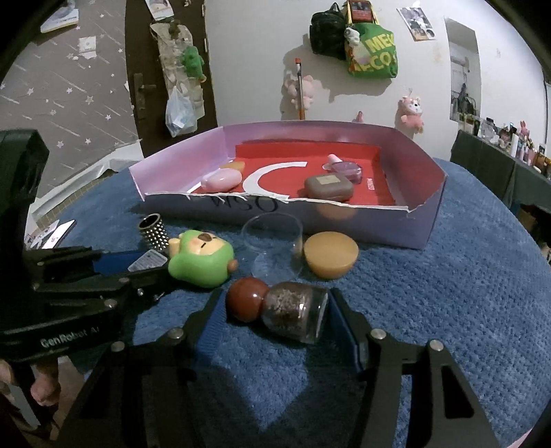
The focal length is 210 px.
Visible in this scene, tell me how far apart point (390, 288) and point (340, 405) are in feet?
0.272

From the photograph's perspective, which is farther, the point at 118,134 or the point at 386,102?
the point at 386,102

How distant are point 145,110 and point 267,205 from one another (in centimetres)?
110.1

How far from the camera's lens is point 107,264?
0.414ft

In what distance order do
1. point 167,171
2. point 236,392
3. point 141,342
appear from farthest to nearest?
point 167,171 > point 141,342 > point 236,392

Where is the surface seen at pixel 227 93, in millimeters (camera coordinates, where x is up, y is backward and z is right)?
(1100, -1283, -363)

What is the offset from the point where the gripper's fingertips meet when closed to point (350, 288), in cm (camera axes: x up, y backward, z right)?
(0.4, -0.1, 4.8)

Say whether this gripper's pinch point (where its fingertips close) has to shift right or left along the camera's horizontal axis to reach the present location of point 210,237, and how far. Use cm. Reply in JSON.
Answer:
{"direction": "left", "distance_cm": 4.5}

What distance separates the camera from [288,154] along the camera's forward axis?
0.345 m

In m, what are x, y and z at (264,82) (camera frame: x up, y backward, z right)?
(1.100, -1.179, -0.080)

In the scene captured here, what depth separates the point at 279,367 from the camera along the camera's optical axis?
3.74 inches

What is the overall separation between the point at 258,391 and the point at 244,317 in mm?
41

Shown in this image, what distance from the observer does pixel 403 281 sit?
0.128 meters

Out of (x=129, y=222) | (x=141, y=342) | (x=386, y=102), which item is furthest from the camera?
(x=386, y=102)

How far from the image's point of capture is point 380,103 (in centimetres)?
106.8

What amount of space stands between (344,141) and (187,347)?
0.347 meters

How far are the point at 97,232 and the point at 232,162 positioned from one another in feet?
0.781

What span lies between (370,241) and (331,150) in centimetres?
21.9

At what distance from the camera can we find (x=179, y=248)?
0.128 m

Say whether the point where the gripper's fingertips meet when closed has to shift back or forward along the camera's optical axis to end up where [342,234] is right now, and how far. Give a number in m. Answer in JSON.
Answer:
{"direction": "forward", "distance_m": 0.020}

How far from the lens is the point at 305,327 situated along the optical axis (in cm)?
9.2

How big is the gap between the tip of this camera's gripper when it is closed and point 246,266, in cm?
4.0

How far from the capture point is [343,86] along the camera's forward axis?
1.067 metres

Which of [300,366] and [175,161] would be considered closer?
[300,366]

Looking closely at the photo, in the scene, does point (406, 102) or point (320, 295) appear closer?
point (320, 295)

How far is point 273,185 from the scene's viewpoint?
26.6 centimetres

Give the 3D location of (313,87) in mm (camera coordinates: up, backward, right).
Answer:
(1011, -1127, 252)
